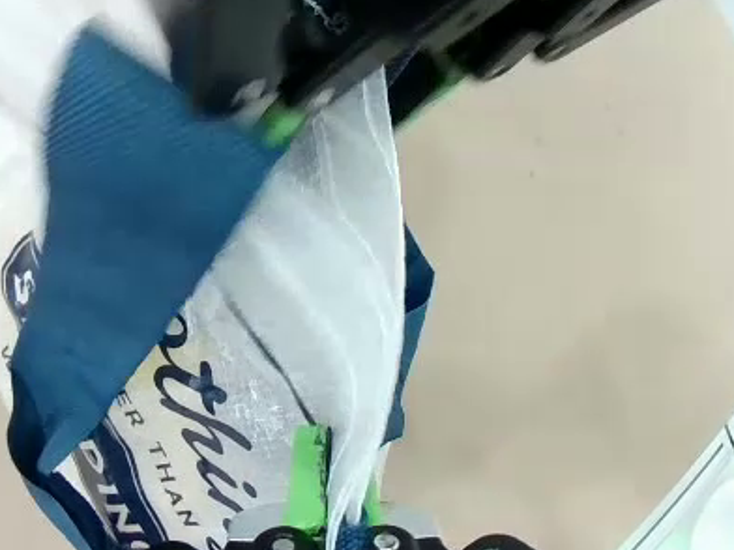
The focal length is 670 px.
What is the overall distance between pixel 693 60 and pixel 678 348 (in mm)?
268

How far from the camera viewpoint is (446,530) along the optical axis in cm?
41.5

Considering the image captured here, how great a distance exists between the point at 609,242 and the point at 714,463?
0.387 m

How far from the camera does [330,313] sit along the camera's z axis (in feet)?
0.452

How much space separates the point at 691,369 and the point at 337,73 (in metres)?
0.506

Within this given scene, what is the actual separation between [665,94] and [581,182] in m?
0.141

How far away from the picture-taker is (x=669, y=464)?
0.493 metres

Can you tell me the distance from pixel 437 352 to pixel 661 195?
24.7cm

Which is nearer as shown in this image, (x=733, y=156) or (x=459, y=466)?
(x=459, y=466)

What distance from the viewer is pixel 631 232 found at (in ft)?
1.639

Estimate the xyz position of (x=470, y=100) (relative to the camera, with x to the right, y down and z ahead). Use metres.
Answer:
(0.073, -0.122, 0.457)

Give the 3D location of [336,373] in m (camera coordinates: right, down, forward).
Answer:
(-0.006, 0.020, 0.139)

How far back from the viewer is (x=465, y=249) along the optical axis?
1.449ft

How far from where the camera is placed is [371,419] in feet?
0.445

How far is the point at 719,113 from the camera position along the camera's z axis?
563mm

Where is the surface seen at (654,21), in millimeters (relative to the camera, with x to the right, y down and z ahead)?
(259, -229, 543)

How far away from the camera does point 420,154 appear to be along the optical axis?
43.8cm

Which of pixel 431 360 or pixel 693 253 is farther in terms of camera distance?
pixel 693 253

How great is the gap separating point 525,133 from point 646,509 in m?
0.305

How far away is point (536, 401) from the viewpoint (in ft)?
1.477
